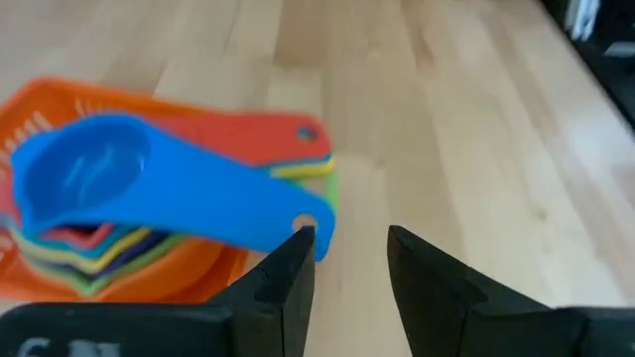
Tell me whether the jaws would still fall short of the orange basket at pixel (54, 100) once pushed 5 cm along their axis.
yes
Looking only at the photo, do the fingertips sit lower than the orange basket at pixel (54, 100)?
yes
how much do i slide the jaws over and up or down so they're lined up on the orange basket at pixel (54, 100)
16.9 cm to the left, 3.6 cm up
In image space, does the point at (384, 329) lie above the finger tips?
no
